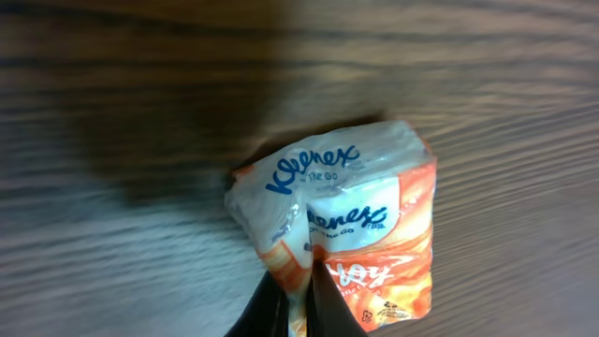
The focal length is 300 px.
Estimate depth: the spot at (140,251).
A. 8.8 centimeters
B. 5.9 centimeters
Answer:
A. 8.8 centimeters
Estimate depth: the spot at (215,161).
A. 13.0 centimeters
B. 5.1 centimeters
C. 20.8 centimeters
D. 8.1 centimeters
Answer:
D. 8.1 centimeters
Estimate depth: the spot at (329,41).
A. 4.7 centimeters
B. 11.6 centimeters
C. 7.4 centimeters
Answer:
C. 7.4 centimeters
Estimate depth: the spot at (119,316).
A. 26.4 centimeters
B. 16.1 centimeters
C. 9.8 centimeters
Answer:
C. 9.8 centimeters
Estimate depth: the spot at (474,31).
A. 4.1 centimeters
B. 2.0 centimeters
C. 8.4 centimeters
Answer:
C. 8.4 centimeters
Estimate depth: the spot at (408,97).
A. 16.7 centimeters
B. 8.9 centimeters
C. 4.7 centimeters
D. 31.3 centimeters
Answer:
B. 8.9 centimeters
